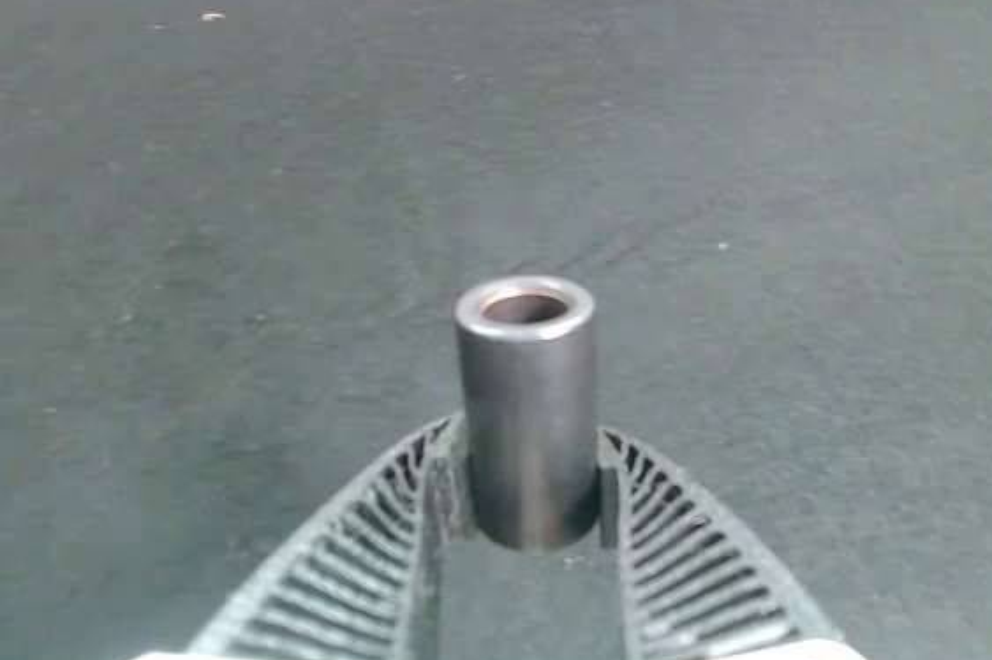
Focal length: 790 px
Operator: How wide is the steel sleeve at 525,398 where the fingers would close on it?
Robot: 2 cm.
Operator: How much length does the steel sleeve at 525,398 have?
Robot: 4 cm.
Operator: what depth is the steel sleeve at 525,398 at
Robot: 11 cm.
